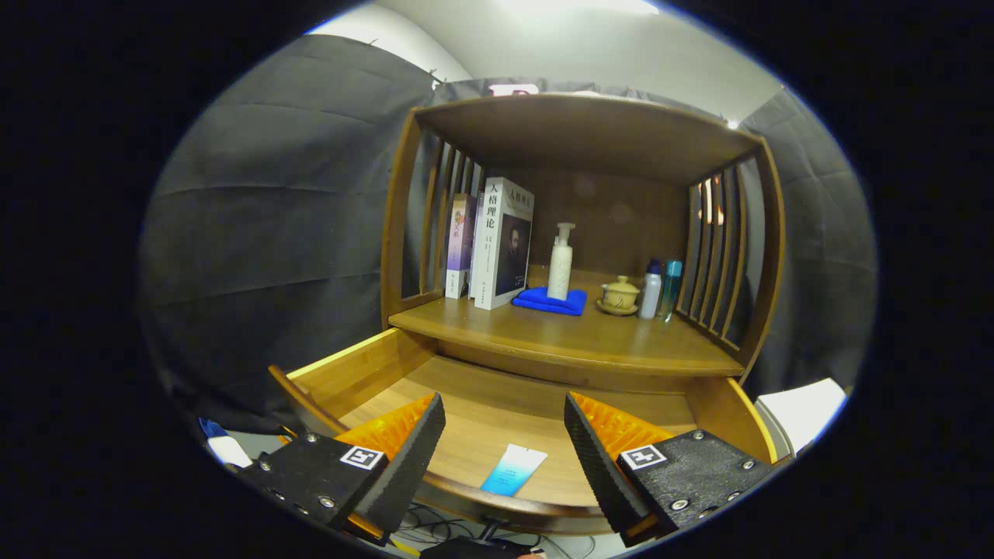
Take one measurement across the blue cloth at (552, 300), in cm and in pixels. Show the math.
Physical size ≈ 13.2 cm
Edge pixels: (515, 297), (585, 303)
Size in pixels = √((585 − 515)² + (303 − 297)²) = 70 px
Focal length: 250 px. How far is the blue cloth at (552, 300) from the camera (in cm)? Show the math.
Distance = focal length × physical size / size in pixels = 250 × 13.2 / 70 = 47.1 cm
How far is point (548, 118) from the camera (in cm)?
29.1
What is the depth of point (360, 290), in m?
0.843
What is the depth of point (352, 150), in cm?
67.1
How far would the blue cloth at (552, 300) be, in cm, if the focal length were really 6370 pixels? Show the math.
Distance = focal length × physical size / size in pixels = 6370 × 13.2 / 70 = 1201.2 cm
